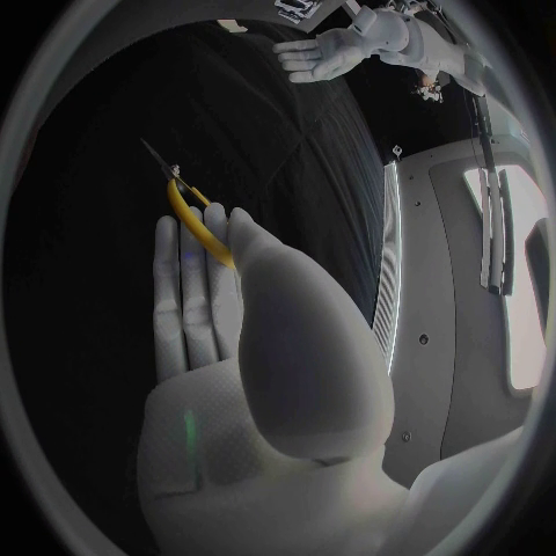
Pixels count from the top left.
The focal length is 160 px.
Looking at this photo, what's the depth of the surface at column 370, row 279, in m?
1.242 meters.
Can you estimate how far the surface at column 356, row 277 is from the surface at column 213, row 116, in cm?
114.8 centimeters.
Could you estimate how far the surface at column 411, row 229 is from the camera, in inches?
51.1 inches.
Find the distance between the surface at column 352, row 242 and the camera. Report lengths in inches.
40.6 inches.
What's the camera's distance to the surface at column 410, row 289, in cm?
111.6 centimeters.
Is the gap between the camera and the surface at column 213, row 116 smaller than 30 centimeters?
No.
